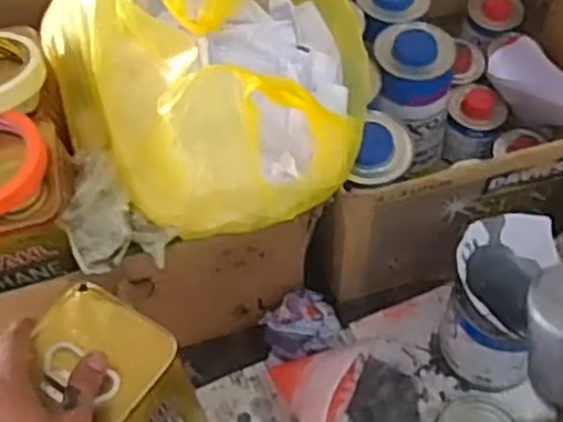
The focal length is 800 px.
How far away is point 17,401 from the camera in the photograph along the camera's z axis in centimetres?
53.5

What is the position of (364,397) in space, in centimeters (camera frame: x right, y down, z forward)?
(8.7, 19.4, 84.0)

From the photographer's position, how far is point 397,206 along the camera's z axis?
29.00 inches

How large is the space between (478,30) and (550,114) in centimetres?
18.9

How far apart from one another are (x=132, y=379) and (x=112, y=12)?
0.313 meters

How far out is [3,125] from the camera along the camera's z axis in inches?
27.43

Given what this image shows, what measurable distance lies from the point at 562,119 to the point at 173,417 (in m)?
0.552

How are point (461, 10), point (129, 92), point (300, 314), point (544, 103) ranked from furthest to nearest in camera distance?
point (461, 10)
point (544, 103)
point (300, 314)
point (129, 92)

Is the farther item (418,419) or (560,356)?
(418,419)

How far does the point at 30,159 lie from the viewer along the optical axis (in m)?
0.659

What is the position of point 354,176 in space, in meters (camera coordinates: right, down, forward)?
(0.068, -0.033, 0.745)

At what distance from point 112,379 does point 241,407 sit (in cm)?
26.2

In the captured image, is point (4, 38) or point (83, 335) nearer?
point (83, 335)

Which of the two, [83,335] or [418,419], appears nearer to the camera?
[83,335]

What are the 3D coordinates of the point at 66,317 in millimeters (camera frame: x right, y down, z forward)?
(-162, 81, 626)

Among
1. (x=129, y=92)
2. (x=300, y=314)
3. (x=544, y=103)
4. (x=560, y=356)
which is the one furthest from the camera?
(x=544, y=103)

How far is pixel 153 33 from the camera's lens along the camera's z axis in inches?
27.42

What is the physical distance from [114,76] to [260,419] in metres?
0.370

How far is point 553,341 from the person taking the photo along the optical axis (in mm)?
580

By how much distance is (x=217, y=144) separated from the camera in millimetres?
625

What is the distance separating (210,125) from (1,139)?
0.217 meters

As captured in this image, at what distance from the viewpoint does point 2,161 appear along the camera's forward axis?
71.6 cm

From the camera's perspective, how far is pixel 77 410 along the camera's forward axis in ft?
1.820
